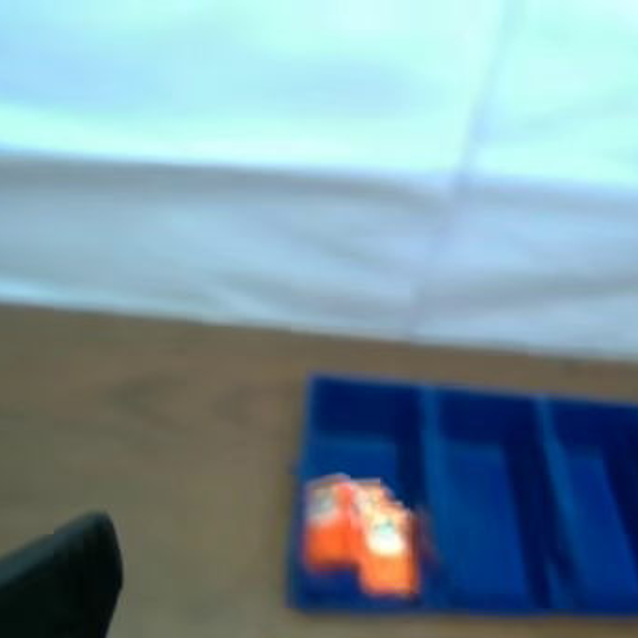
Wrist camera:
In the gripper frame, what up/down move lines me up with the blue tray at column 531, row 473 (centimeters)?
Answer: You'd move 26.3 cm down.
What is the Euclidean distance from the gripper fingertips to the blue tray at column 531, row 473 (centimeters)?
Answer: Estimated at 44.2 cm.
